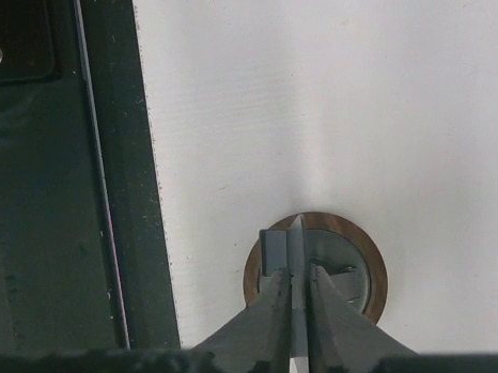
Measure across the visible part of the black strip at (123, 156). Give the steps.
True size ≈ 3.0 cm
Edge pixels: (104, 159), (152, 152)
Apparent size = sqrt((152 - 104)^2 + (159 - 152)^2) = 49 px
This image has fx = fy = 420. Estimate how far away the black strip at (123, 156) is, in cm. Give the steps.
Distance from the camera = focal length * true size / apparent size = 420 * 3.0 / 49 = 25.7 cm
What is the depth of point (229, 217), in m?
0.277
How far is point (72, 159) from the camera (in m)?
0.262
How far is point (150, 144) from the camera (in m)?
0.272
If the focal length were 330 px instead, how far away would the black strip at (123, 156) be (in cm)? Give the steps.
Distance from the camera = focal length * true size / apparent size = 330 * 3.0 / 49 = 20.2 cm
